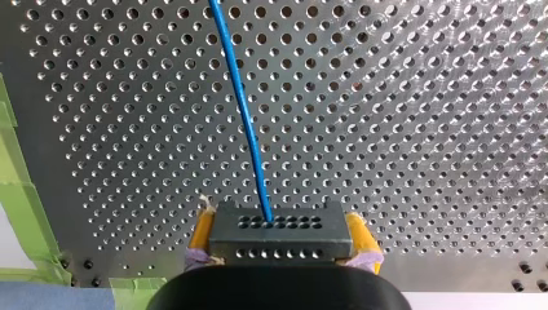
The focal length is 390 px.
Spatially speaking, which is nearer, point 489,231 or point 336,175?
point 336,175

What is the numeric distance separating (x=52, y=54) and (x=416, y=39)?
0.291 meters

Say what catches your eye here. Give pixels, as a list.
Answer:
- dark connector (281, 238)
- blue cable (242, 105)

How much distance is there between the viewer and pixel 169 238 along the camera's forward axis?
1.378ft

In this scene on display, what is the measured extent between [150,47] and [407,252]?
32.4 cm

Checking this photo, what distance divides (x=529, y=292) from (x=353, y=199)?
25.0 centimetres

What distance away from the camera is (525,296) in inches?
17.71

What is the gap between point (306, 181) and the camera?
14.93 inches

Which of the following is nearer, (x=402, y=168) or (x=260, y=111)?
(x=260, y=111)

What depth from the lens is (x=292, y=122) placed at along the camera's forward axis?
0.341m

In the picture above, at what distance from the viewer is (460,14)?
11.49 inches

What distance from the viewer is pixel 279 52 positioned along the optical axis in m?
0.310

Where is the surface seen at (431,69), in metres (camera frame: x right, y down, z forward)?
(0.125, -0.078, 0.314)

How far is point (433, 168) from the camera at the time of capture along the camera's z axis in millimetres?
364

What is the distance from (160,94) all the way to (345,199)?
200 mm

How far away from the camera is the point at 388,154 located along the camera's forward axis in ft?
1.168

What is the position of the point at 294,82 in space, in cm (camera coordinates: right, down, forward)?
(1.5, -7.0, 32.2)
